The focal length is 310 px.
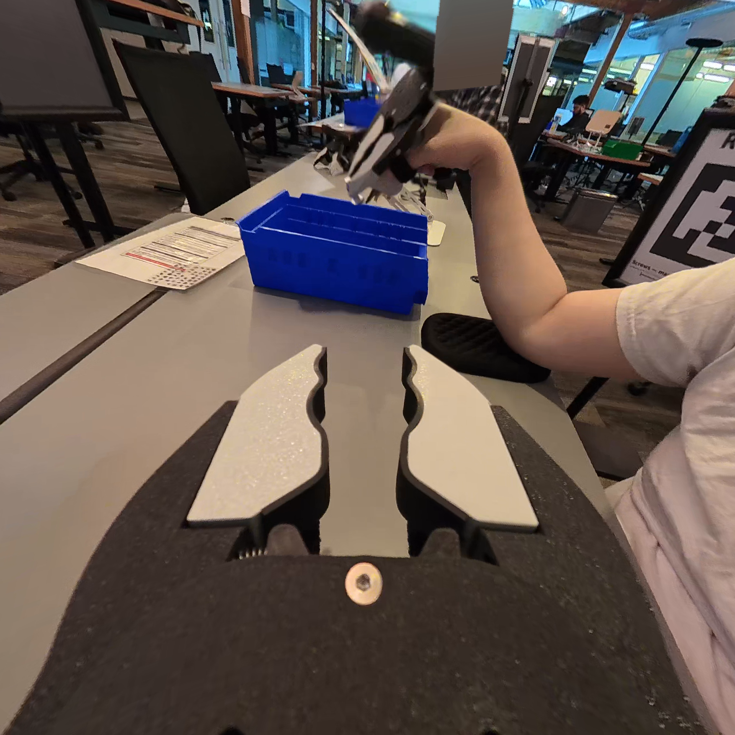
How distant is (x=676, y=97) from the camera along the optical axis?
4.49m

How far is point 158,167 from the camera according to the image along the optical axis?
348.5 cm

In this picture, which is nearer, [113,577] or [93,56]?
[113,577]

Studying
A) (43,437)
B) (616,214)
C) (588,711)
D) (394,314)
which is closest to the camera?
(588,711)

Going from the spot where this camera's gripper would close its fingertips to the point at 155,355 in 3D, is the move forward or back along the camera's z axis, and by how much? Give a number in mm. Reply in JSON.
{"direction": "forward", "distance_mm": 224}

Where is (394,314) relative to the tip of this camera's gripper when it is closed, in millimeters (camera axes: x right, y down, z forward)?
(46, -80, 364)

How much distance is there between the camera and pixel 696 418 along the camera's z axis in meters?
0.28

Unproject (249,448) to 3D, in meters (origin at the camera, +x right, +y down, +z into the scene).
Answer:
(-0.030, 0.020, 0.078)

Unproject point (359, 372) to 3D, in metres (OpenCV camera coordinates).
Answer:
(-0.011, 0.007, 0.394)

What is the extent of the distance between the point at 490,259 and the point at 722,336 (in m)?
0.23

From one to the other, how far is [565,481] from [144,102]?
1248 mm

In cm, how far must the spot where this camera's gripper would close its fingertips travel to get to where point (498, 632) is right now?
11.2

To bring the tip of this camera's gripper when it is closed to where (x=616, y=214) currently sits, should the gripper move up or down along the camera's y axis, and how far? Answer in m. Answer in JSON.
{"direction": "up", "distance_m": 2.179}

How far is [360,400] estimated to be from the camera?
35.9cm

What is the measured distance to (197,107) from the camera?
3.395 feet

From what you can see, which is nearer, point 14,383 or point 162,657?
point 162,657

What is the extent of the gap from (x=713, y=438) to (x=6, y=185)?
3.96 meters

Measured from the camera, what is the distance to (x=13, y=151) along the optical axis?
10.152ft

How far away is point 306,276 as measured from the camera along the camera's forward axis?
48.2cm

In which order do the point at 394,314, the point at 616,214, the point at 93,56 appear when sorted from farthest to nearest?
the point at 616,214 > the point at 93,56 > the point at 394,314

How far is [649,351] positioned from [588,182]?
224.34 inches

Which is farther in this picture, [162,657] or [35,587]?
[35,587]

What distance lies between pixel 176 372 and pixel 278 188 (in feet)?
3.12

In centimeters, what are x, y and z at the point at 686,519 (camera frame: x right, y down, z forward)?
(27.8, 13.3, 26.9)

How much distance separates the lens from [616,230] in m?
3.87

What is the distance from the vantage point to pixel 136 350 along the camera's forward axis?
1.214 ft

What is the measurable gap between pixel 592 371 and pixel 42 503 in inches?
21.57
